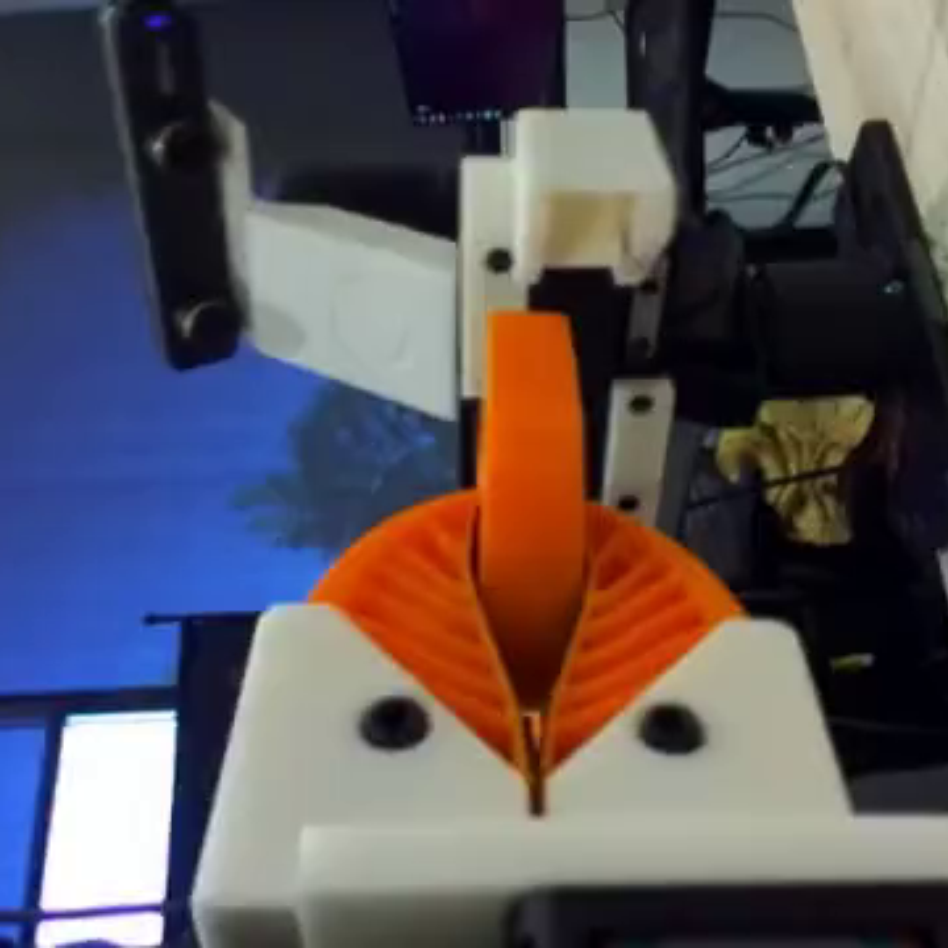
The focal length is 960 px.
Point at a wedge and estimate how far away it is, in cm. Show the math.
Position in the image: (533, 446)
Endpoints: (477, 512), (588, 512)
Apparent size = 588 − 477 = 111 px
Physical size ≈ 2.0 cm
Depth = focal length × physical size ÷ apparent size = 960 × 2.0 ÷ 111 = 17.3 cm
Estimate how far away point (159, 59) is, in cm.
30.0
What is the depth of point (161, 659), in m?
2.348
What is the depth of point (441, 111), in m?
2.104
